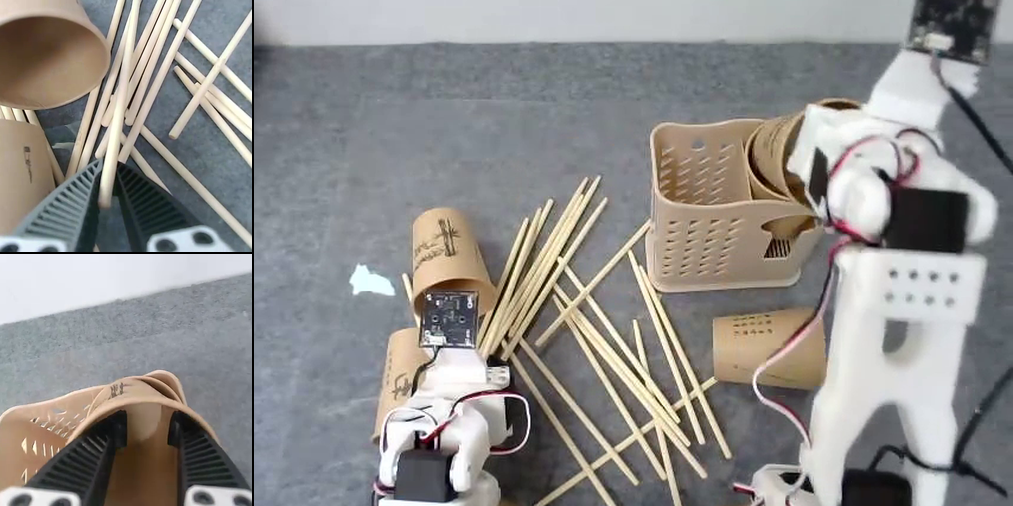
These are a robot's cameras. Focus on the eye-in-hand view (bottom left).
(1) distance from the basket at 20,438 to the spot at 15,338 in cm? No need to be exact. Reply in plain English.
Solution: Straight-line distance, the basket at 20,438 to the spot at 15,338: 29 cm.
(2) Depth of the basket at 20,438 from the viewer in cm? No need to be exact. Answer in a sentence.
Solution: Relative to the camera, the basket at 20,438 sits at a depth of 21 cm.
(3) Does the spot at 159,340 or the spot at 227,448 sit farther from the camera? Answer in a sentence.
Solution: Checking the spot at 159,340 against the spot at 227,448, the farther from the camera turns out to be the spot at 159,340.
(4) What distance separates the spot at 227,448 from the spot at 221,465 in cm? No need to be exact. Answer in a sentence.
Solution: The distance from the spot at 227,448 to the spot at 221,465 is 24 cm.
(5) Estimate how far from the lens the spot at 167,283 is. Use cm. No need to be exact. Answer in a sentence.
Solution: Seen from the camera, the spot at 167,283 lies at a depth of 43 cm.
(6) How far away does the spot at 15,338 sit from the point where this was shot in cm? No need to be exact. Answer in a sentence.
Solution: The camera is separated from the spot at 15,338 by 45 cm.
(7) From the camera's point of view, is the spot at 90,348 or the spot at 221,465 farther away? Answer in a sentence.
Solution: For the spot at 221,465 versus the spot at 90,348, the deeper object is the spot at 90,348.
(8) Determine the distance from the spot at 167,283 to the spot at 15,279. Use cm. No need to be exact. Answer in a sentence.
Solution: Going straight from the spot at 167,283 to the spot at 15,279 covers 25 cm.
